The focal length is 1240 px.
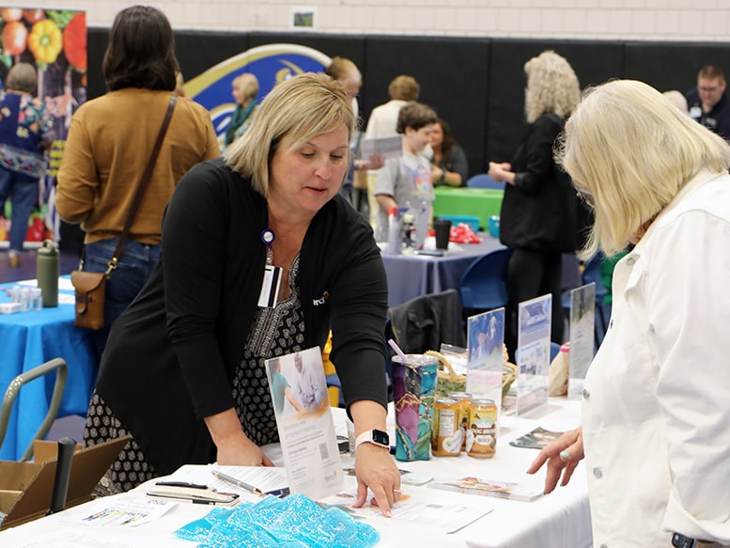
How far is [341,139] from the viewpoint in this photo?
2220 mm

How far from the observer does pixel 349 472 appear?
2.35 m

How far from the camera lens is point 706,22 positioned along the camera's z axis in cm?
931

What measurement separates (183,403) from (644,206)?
1058 millimetres

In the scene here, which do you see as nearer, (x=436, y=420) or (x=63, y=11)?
(x=436, y=420)

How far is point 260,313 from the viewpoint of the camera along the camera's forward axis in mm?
2321

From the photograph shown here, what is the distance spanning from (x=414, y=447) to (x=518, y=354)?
0.54 m

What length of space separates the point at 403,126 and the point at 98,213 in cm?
308

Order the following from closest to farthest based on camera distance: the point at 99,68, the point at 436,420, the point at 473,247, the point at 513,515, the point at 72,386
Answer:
the point at 513,515 < the point at 436,420 < the point at 72,386 < the point at 473,247 < the point at 99,68

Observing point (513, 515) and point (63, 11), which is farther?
point (63, 11)

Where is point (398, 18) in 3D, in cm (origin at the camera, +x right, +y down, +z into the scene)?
(28, -215, 1042)

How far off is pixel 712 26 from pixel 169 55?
639 cm

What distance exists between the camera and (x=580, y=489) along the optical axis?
2.28m

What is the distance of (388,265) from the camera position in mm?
5936

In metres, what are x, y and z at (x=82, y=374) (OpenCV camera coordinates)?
(-0.94, 0.33, 4.14)

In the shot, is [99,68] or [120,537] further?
[99,68]

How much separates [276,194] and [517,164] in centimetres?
381

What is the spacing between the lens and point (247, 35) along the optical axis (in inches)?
427

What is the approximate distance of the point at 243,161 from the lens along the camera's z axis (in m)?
2.25

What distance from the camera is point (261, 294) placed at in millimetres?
2306

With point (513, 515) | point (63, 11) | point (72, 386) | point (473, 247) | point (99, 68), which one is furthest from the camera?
point (99, 68)

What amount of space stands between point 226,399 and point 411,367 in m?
0.38

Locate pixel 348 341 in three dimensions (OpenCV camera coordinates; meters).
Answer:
(-0.03, 0.13, 2.35)
